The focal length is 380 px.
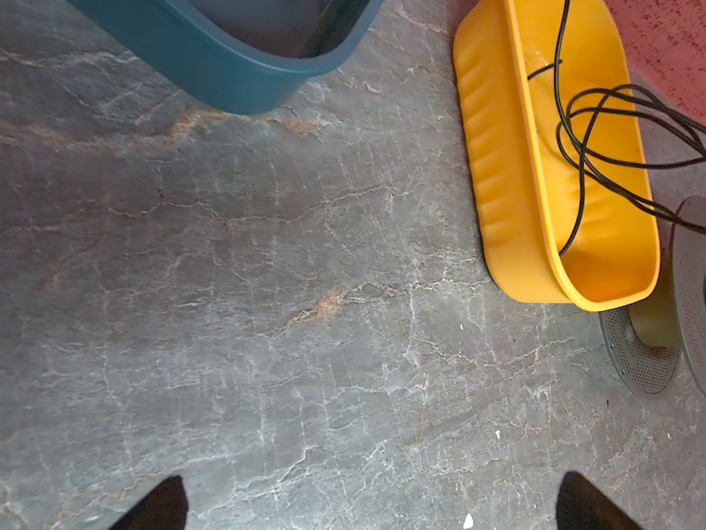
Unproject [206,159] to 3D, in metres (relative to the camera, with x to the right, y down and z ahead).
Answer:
(-0.074, -0.050, 0.201)

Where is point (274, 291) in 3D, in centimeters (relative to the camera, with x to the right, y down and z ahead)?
(-4.1, 1.4, 20.9)

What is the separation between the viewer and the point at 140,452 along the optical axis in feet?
0.551

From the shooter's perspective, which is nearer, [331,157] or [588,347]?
[331,157]

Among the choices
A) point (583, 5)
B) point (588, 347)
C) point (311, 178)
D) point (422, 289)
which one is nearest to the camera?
point (311, 178)

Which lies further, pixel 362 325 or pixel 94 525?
pixel 362 325

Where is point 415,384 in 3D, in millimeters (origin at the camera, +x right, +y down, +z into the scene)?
(41, 73, 247)

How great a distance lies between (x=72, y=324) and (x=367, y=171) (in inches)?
6.77

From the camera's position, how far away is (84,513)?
0.156m

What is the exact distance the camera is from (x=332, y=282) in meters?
0.227

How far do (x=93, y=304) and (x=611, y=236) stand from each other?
1.270ft

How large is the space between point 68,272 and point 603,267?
0.379 meters

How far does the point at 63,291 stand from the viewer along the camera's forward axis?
0.164 m

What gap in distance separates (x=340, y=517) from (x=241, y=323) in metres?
0.113

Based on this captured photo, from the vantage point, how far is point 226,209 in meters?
0.202

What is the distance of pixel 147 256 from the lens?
0.595ft

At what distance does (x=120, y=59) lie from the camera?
188 mm

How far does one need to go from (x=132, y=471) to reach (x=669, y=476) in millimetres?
522

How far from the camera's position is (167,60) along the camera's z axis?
175mm

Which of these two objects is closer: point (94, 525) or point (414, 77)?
point (94, 525)

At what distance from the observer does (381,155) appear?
26.1 centimetres

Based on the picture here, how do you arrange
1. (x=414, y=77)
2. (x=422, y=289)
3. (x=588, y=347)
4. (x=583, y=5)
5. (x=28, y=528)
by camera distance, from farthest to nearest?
1. (x=588, y=347)
2. (x=583, y=5)
3. (x=414, y=77)
4. (x=422, y=289)
5. (x=28, y=528)

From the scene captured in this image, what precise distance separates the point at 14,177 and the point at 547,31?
39.1 centimetres
